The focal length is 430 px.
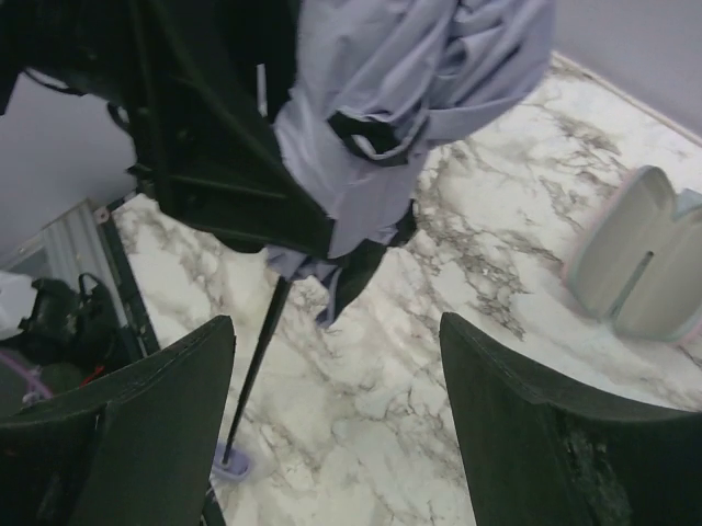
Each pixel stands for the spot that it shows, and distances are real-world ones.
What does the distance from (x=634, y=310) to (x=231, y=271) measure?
19.49 inches

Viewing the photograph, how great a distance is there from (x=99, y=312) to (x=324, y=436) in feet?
1.229

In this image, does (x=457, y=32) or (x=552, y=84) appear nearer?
(x=457, y=32)

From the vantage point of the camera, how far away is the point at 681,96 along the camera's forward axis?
0.523 meters

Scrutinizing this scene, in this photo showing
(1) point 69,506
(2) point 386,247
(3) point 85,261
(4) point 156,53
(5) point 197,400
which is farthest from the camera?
(3) point 85,261

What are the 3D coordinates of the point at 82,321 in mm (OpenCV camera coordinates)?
(-341, 71, 536)

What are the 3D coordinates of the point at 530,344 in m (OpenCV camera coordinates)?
(0.191, 0.086, 0.465)

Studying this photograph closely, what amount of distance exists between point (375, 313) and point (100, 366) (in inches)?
14.80

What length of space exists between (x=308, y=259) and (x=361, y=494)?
1.127ft

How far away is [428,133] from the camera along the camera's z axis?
137 mm

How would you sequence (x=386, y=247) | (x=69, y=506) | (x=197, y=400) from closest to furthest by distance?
(x=69, y=506), (x=197, y=400), (x=386, y=247)

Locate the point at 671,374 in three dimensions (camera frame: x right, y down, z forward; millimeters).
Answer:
(314, 108, 420)

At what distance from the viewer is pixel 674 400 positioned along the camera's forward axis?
41.0 cm

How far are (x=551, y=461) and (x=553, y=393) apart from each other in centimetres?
1.4

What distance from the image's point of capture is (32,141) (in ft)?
2.085

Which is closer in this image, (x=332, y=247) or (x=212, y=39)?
(x=212, y=39)

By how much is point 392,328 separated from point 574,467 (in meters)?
0.450

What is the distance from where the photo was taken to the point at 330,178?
0.504 ft

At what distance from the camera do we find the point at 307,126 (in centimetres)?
15.1

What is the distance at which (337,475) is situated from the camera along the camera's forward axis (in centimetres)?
45.3

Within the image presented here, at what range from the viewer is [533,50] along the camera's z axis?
0.124 meters

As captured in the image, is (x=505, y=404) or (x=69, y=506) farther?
(x=505, y=404)

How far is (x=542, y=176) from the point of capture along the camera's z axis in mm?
552
